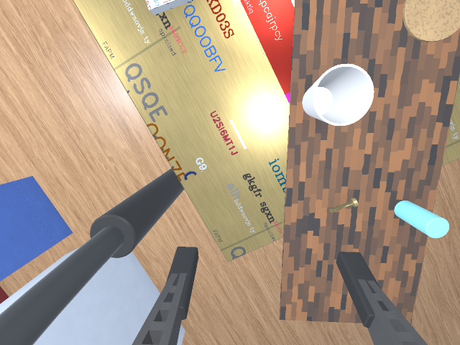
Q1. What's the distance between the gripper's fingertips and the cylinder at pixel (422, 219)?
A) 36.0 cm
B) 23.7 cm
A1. A

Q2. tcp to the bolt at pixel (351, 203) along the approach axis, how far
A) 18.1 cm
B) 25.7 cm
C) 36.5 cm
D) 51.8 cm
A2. B

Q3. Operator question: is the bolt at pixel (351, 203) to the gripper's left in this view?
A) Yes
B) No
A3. B

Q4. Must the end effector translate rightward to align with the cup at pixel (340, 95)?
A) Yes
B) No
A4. A

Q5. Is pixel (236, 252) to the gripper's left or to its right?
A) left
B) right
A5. A

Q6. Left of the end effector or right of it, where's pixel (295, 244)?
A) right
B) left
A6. A

